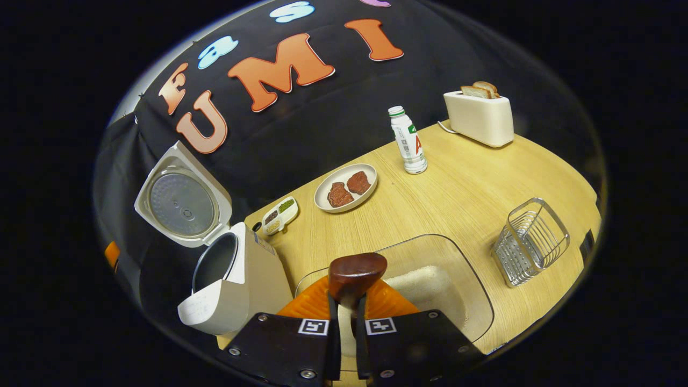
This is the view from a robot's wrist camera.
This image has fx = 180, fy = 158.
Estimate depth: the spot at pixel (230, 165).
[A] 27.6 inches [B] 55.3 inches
A
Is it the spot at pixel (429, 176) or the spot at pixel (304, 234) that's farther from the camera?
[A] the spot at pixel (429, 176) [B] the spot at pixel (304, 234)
B
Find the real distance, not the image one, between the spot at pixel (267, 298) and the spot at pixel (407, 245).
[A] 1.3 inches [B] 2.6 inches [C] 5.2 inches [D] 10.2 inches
D
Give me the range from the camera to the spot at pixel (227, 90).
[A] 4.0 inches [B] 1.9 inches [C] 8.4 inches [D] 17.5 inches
D
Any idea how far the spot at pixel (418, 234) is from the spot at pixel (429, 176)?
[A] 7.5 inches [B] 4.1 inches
A
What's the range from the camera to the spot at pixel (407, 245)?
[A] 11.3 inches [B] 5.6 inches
A
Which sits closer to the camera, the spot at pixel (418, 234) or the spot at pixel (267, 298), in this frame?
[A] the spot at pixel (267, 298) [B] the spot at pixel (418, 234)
A
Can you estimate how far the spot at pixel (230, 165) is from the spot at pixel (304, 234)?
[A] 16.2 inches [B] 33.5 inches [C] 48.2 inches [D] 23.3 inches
D
